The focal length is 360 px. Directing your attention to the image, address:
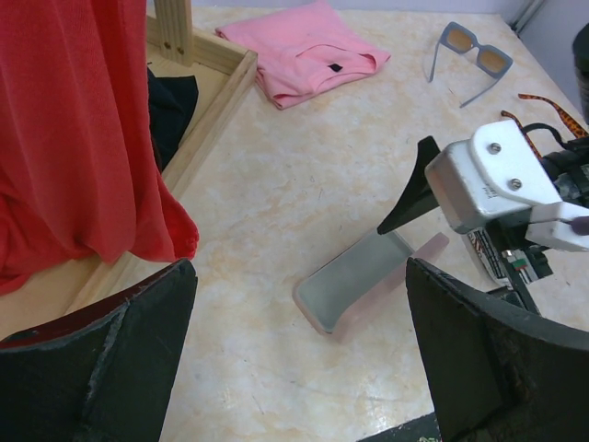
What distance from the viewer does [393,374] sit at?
0.39m

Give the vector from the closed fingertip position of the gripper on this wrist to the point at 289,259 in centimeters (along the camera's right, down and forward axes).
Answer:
(-1.3, 2.6, 28.4)

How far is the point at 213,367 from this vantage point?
1.180 feet

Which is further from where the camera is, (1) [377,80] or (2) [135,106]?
(1) [377,80]

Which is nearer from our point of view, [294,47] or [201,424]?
[201,424]

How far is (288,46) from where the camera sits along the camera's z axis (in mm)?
584

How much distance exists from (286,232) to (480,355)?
368 millimetres

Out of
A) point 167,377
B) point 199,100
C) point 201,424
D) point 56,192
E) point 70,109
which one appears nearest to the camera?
point 167,377

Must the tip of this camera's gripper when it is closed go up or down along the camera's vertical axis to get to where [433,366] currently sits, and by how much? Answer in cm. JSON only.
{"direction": "down", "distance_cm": 2.9}

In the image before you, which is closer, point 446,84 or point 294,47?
point 294,47

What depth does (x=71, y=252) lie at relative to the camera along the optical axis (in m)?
0.32

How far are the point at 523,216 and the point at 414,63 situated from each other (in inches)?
24.02

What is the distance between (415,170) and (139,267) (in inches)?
11.90

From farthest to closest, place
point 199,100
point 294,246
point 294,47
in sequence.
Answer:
point 294,47 > point 199,100 > point 294,246

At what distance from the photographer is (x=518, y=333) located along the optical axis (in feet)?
0.24

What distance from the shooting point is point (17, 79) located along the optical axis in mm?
145

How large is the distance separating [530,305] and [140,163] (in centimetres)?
22.6

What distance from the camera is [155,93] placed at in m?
0.43

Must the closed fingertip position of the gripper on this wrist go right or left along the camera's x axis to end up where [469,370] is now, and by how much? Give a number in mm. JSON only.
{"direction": "right", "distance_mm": 44}

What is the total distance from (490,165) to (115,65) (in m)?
0.16

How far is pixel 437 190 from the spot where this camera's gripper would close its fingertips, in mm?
86

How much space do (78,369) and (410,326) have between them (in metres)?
0.40

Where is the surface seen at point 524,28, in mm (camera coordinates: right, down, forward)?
(546, -470, 863)

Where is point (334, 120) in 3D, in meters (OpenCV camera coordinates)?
(0.055, -0.158, 0.560)

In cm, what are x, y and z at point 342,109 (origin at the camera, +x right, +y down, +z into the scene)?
(7.0, -18.1, 57.7)

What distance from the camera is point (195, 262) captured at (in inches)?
16.04

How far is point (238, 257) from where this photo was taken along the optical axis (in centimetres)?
42.1
